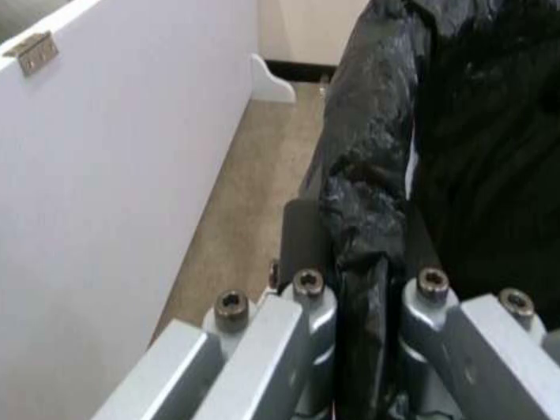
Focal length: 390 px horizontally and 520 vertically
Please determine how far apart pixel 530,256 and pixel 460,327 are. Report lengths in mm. Around 147 mm, point to point.
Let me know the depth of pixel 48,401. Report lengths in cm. The camera is 42.4 cm from pixel 48,401.
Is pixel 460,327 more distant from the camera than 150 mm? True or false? false
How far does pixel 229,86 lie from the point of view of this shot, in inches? Maybe 37.1 in.
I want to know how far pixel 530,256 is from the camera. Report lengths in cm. 19.4 cm or so.
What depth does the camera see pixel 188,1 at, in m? Roughly 0.664 m.
